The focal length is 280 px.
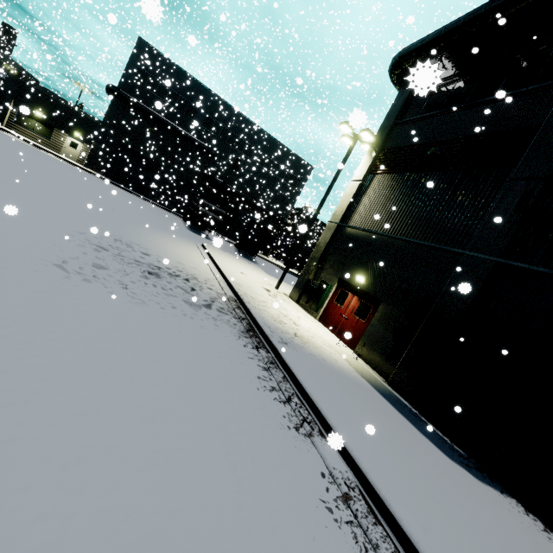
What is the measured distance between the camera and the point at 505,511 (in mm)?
5078

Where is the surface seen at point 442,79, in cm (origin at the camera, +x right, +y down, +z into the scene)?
(768, -908, 1277)

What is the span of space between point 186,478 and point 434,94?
1697 cm

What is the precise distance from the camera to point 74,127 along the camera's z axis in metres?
29.6

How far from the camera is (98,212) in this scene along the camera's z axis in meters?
13.3

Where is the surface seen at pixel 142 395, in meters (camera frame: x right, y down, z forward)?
(-1.79, 1.58, 3.69)

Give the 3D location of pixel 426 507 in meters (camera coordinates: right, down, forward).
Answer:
(2.18, 3.36, 4.02)

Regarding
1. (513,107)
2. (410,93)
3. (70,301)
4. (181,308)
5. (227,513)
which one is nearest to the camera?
(227,513)

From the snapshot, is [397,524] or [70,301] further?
[70,301]

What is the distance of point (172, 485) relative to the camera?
9.07 feet

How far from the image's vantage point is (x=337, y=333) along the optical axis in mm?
12273

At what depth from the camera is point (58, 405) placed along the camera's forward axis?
2949mm

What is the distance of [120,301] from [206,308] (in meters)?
2.66

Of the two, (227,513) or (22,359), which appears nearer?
(227,513)

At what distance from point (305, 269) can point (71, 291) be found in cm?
1192

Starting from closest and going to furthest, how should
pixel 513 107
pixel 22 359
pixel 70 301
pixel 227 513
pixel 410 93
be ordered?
1. pixel 227 513
2. pixel 22 359
3. pixel 70 301
4. pixel 513 107
5. pixel 410 93

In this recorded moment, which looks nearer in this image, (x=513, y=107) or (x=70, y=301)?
(x=70, y=301)

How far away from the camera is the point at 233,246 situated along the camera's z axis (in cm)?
3341

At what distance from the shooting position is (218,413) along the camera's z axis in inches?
161

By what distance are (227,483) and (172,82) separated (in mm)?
39291

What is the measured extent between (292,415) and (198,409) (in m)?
1.89

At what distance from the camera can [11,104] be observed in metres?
27.2

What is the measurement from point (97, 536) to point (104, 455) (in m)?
0.70
